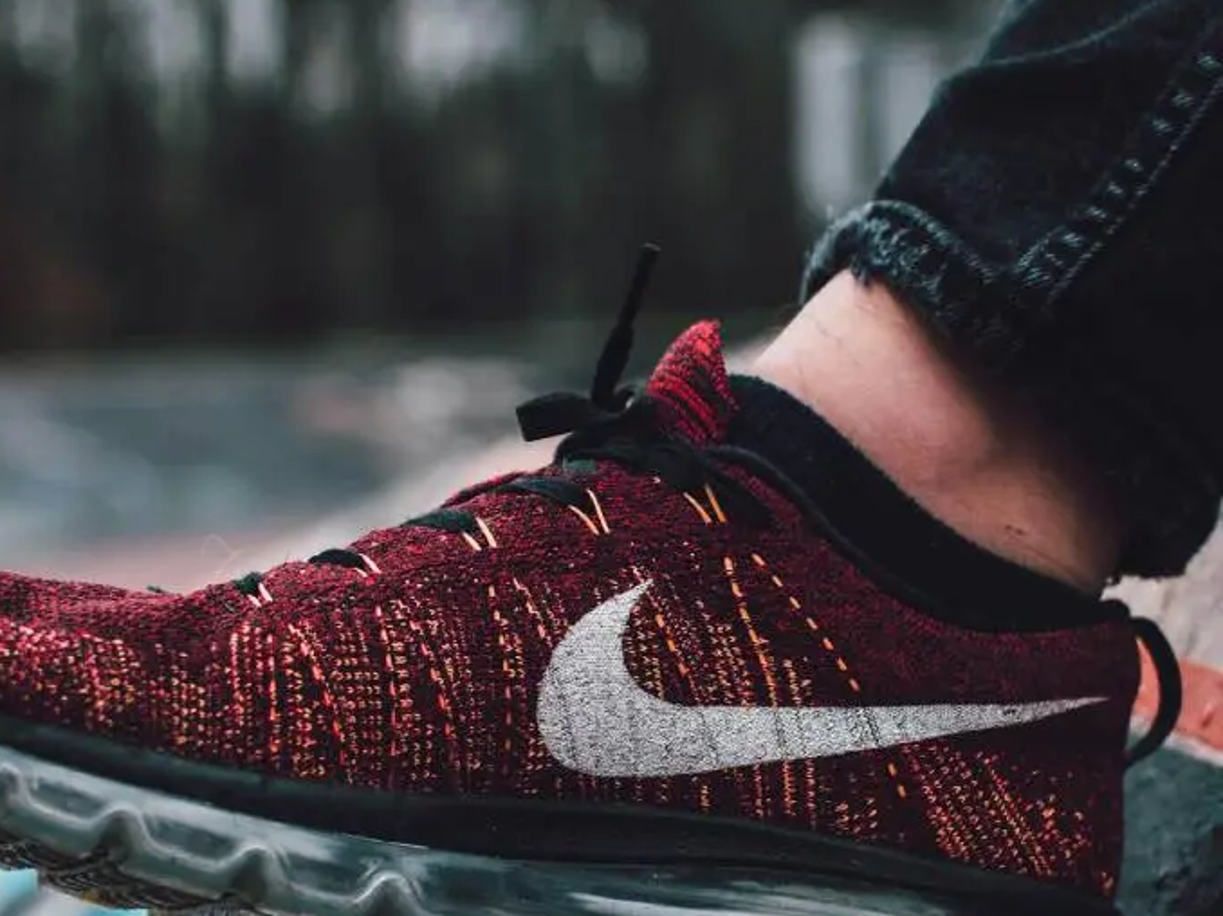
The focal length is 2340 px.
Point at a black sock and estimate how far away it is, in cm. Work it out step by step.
Position in the image: (893, 522)
Endpoints: (735, 392), (1063, 626)
Size in pixels = √((1063 - 735)² + (626 - 392)²) = 403 px
Actual size ≈ 9.1 cm
Depth = focal length × actual size / size in pixels = 2340 × 9.1 / 403 = 52.8 cm
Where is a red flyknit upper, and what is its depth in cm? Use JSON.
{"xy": [496, 641], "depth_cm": 51.4}
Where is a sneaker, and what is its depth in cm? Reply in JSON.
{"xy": [587, 745], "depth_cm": 51.3}
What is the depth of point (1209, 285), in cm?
48.7
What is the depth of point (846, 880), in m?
0.52
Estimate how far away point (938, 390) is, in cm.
52.5
